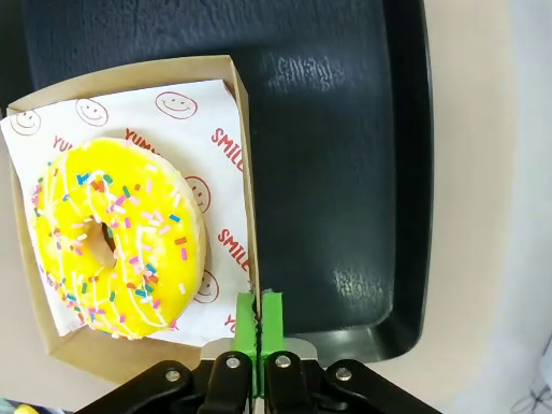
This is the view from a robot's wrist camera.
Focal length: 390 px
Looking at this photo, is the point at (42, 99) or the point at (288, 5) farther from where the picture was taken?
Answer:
the point at (288, 5)
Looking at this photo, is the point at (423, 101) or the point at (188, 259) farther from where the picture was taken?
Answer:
the point at (423, 101)
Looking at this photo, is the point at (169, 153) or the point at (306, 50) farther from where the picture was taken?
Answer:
the point at (306, 50)
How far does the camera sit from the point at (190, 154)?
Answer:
13.9 cm
